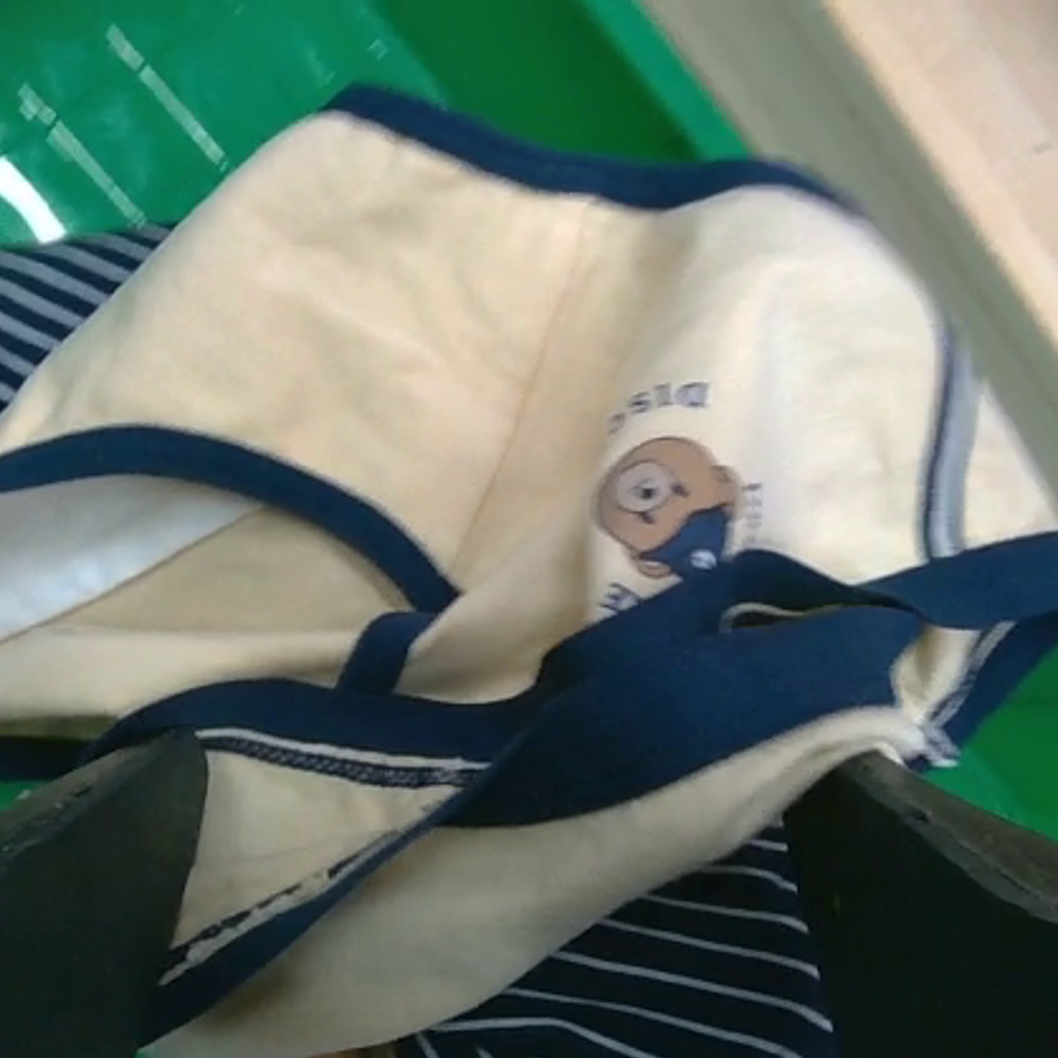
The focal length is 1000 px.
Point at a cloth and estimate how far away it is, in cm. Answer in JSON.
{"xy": [342, 550], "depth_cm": 15.4}
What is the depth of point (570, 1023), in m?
0.141
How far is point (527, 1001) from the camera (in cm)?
14.3
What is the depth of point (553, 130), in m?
0.240
